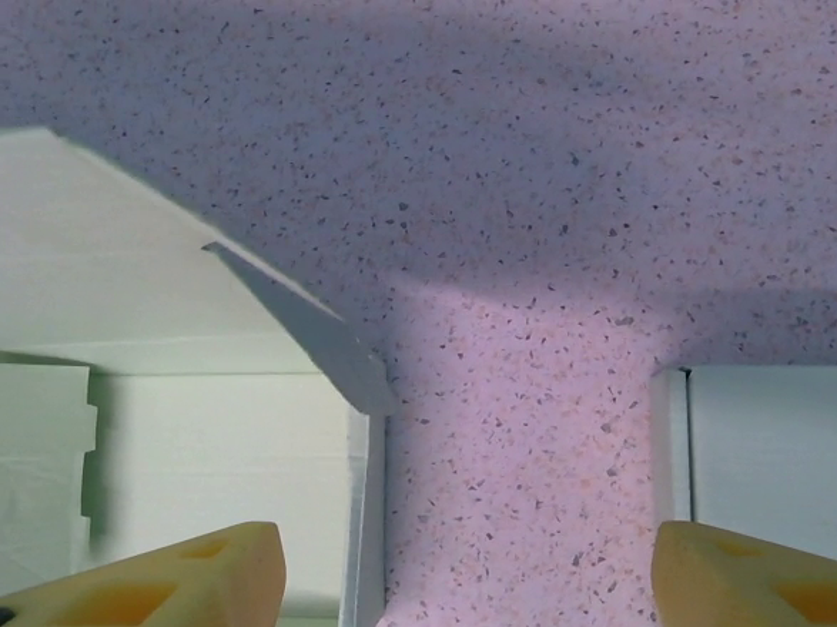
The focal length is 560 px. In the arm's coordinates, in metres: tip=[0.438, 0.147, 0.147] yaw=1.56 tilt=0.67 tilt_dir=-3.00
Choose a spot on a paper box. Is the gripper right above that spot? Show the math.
Paper box: at (243, 401)
Going straight down, the gripper lands at: (504, 496)
Offset right in the picture ≈ -0.114 m
Offset up in the picture ≈ 0.041 m
Picture right, in the arm's axes = (cos(yaw), sin(yaw)) = (cos(1.56), sin(1.56)) = (0.011, 1.000)
Picture up, in the arm's axes = (-sin(yaw), cos(yaw)) = (-1.000, 0.011)
Move = offset right × picture right + offset up × picture up = -0.114 × (0.011, 1.000) + 0.041 × (-1.000, 0.011) = (-0.042, -0.114) m
Goal = tip + move = (0.438, 0.147) + (-0.042, -0.114) = (0.396, 0.033) m
Length of the move = √((-0.042)² + (-0.114)²) = 0.121 m
Lined up (within 0.02 m)? 0.121 ≥ 0.02, so no
